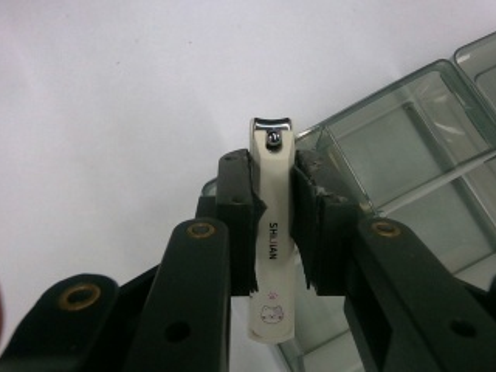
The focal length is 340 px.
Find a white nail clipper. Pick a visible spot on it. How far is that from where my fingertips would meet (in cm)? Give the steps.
Where the fingertips would meet: pixel (274, 205), depth ≈ 11.2 cm
White nail clipper: pixel (272, 141), depth ≈ 9.7 cm
Ahead = object depth − fingertip depth = 9.7 − 11.2 = -1.5 cm
Right of the fingertips ≈ -0.2 cm
Down from the fingertips ≈ -1.9 cm
Distance = √(ahead² + right² + down²) = √((-1.5)² + (-0.2)² + (-1.9)²) = 2.4 cm
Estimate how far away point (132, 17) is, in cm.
22.0
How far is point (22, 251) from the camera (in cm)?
20.2
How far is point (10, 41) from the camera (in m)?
0.226
